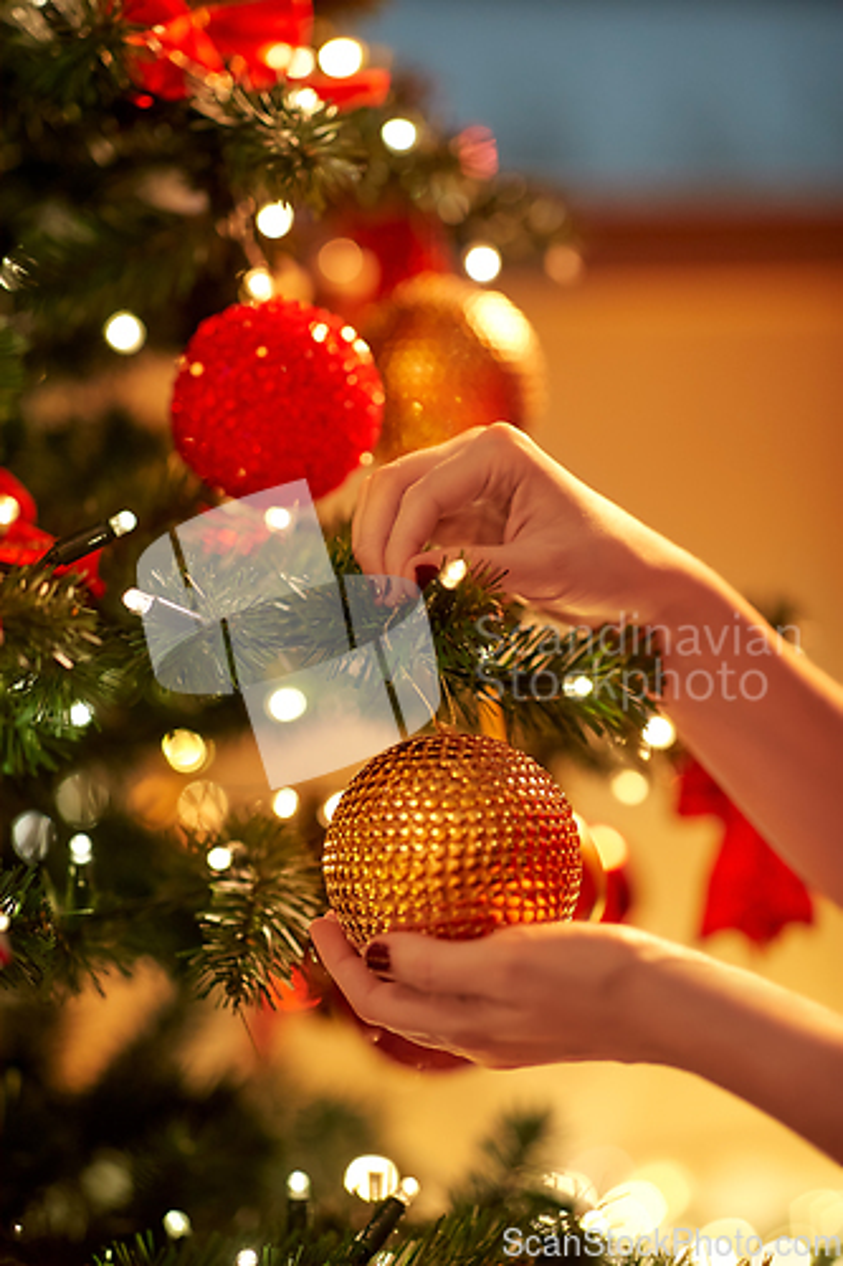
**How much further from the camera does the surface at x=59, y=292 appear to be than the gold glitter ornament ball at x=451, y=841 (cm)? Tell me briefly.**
The surface at x=59, y=292 is farther by 16.2 cm.

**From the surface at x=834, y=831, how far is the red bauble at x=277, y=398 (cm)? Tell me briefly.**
About 33.0 cm.

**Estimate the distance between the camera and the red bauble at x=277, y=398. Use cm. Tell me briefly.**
Maybe 50.4 cm.

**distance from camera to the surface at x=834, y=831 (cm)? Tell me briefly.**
56.4 cm.

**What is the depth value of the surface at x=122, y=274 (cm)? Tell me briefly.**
It's 59.7 cm away.

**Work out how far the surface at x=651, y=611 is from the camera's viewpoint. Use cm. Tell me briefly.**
Somewhere near 55.0 cm.

